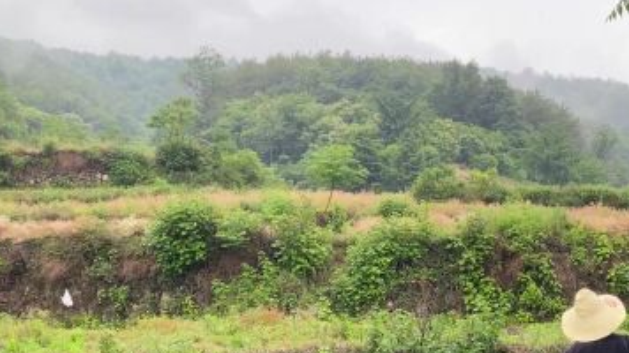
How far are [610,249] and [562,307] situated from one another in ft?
6.46

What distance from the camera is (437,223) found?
700 inches

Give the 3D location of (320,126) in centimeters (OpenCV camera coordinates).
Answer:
(72, -508, 7678)

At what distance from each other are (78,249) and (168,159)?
19.1 m

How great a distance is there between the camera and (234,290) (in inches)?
669

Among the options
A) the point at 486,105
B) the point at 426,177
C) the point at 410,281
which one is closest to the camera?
the point at 410,281

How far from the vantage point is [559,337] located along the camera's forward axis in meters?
11.1

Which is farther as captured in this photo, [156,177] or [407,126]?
[407,126]

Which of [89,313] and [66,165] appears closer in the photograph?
[89,313]

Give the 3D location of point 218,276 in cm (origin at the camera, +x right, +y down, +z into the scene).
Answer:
(-217, 229, 1742)

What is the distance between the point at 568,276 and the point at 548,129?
60.9m

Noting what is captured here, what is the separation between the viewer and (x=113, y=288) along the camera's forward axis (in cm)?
1727

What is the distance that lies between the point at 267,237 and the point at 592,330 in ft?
42.6

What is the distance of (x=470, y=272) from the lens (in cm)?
1646

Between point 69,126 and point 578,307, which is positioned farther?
point 69,126

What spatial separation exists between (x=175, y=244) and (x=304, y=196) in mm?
5678

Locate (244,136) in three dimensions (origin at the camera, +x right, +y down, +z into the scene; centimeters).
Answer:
(-726, -418, 8154)

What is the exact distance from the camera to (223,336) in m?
12.3

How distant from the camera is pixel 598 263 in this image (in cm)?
1654

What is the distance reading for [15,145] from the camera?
3619 cm

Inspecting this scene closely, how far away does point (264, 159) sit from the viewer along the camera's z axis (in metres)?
80.9

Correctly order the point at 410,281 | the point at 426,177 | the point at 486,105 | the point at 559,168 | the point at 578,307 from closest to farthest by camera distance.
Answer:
the point at 578,307 < the point at 410,281 < the point at 426,177 < the point at 559,168 < the point at 486,105

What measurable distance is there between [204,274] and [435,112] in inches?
2527
